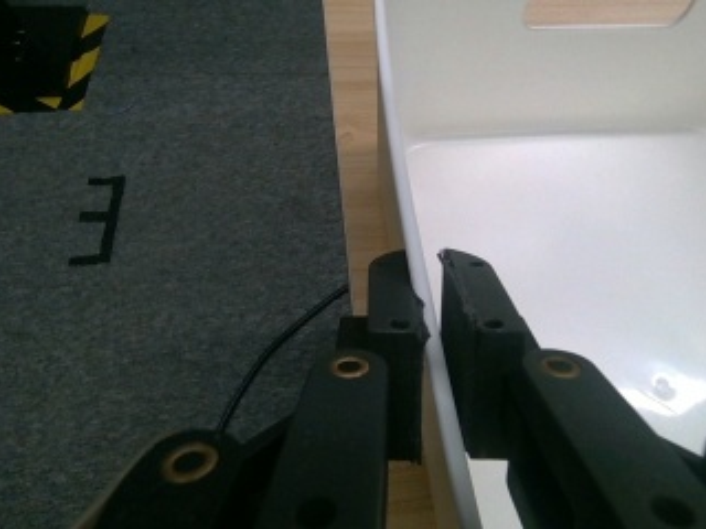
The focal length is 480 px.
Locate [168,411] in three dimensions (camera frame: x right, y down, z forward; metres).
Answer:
(-0.288, 0.230, 0.765)

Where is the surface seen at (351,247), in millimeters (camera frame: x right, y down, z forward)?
(0, -7, 198)

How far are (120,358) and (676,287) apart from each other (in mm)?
811

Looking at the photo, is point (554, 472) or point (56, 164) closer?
point (554, 472)

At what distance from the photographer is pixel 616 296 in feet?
0.636

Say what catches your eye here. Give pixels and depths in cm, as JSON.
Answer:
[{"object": "white bin", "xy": [614, 221], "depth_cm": 21.2}]

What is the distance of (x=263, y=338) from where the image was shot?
2.700 feet

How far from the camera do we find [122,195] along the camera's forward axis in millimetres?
955

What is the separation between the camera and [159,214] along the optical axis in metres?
0.936

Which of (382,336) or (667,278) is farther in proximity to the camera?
(667,278)

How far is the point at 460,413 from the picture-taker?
3.12 inches

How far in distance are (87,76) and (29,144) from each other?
213mm

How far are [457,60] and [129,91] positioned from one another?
3.551ft

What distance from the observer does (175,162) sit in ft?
3.272

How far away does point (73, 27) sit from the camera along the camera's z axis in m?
1.164

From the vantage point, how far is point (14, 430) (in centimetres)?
74.7

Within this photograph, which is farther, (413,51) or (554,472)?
(413,51)

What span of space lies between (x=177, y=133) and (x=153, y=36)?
327mm
